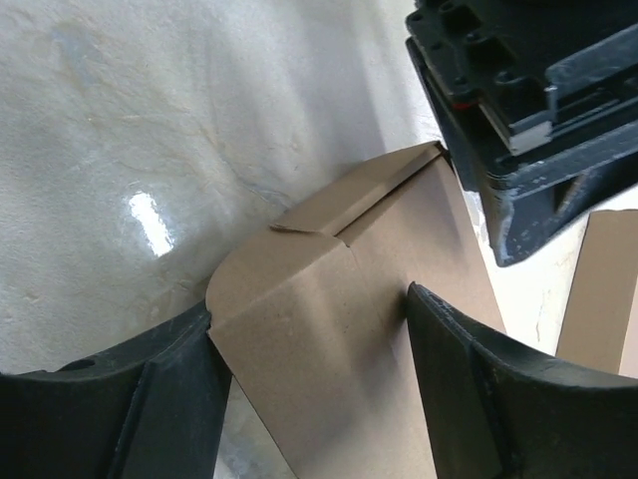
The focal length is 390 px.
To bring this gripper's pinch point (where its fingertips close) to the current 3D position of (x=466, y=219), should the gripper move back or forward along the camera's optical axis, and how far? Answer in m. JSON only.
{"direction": "forward", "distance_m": 0.039}

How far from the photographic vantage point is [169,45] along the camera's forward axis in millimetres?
157

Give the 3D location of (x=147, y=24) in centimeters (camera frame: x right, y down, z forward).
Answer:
(-7.0, -8.6, 15.2)

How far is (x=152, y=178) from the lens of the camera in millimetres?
154

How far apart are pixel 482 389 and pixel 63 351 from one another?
0.14 meters

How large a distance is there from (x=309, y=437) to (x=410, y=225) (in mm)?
85

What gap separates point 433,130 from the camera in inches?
10.09

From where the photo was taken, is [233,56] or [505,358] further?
[233,56]

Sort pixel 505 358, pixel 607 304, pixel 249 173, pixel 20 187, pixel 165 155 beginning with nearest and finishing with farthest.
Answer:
1. pixel 505 358
2. pixel 20 187
3. pixel 165 155
4. pixel 249 173
5. pixel 607 304

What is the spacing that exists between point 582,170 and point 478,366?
6.0 centimetres

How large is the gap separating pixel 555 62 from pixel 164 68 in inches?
5.46

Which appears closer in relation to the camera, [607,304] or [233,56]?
[233,56]

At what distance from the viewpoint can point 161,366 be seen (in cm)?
7.7

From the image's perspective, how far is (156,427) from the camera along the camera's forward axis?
75 millimetres

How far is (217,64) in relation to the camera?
6.65 inches

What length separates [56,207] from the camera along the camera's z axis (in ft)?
0.45

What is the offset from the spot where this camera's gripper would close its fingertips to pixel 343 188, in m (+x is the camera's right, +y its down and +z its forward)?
(0.009, -0.044, 0.031)

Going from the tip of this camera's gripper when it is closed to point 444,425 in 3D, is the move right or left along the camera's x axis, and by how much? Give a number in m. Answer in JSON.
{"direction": "right", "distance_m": 0.032}

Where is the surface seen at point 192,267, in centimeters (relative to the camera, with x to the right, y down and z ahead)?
(-5.6, 0.9, 16.5)

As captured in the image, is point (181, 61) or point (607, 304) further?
point (607, 304)

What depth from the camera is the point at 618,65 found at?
0.09 m

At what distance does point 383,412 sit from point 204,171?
4.70 inches

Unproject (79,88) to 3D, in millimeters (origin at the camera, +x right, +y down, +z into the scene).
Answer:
(-89, -56, 139)

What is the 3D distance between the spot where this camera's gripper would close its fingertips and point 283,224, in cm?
3.4

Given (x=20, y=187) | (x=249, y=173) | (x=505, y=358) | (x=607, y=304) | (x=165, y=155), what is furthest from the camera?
(x=607, y=304)

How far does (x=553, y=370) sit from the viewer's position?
6.8cm

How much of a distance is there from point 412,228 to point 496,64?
0.07m
